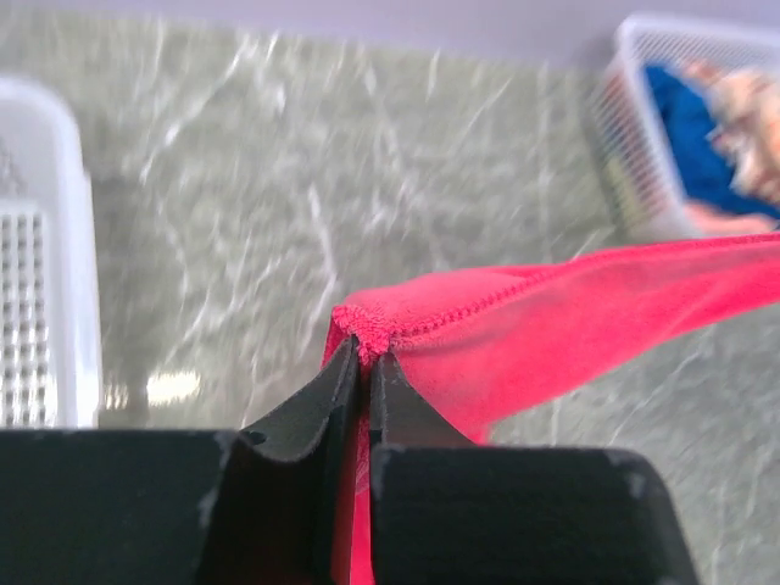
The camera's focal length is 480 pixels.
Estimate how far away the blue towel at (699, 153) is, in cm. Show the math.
Actual span ≈ 18.2 cm
Edge pixels: (647, 77), (741, 213)
Apparent span = √((741 − 647)² + (213 − 77)²) = 165 px
Depth = focal length × actual span ÷ apparent span = 480 × 18.2 ÷ 165 = 52.9 cm
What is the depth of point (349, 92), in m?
0.485
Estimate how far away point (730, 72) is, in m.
0.610
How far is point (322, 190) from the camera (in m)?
0.448
